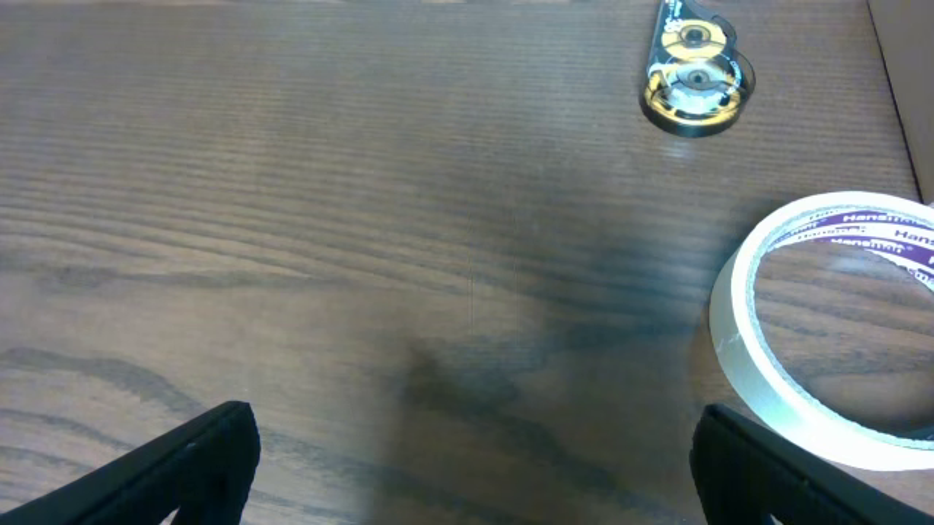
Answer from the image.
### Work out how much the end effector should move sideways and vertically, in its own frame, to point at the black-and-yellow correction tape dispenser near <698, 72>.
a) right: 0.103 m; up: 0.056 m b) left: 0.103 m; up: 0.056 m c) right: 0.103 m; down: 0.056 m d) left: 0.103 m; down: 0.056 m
a) right: 0.103 m; up: 0.056 m

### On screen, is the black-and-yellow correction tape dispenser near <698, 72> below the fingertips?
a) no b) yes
a) no

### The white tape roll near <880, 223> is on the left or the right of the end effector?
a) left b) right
b) right

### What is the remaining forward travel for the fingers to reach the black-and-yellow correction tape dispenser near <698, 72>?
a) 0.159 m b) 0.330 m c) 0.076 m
a) 0.159 m

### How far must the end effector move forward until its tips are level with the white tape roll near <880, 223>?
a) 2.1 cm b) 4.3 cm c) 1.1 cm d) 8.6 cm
d) 8.6 cm

